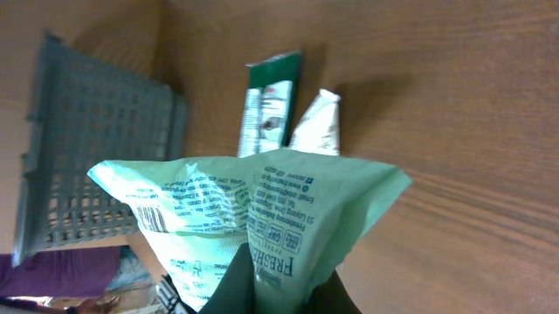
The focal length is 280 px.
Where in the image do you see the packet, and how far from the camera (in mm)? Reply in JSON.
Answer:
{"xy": [262, 205], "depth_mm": 77}

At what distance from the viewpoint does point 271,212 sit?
0.07 m

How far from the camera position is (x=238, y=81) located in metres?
0.54

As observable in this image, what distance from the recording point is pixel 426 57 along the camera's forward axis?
0.29 m

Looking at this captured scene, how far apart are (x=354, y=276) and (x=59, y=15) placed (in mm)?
930

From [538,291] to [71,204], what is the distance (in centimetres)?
67.1

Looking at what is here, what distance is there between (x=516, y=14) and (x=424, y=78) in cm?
8.4

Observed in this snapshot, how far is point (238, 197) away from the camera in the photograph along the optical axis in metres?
0.10

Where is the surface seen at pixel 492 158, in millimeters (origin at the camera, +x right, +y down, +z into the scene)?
(187, 2, 244)

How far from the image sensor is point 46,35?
0.47 m

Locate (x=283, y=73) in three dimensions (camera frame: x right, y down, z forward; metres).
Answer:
(0.009, -0.121, 0.415)

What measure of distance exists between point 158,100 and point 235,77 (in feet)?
0.68

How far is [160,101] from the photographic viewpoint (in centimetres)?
64.2

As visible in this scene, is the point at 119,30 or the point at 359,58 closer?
the point at 359,58

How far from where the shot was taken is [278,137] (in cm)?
39.3

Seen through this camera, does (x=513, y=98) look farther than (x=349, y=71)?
No

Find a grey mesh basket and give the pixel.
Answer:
[79,148]

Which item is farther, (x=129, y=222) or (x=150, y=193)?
(x=129, y=222)

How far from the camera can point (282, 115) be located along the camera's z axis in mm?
398
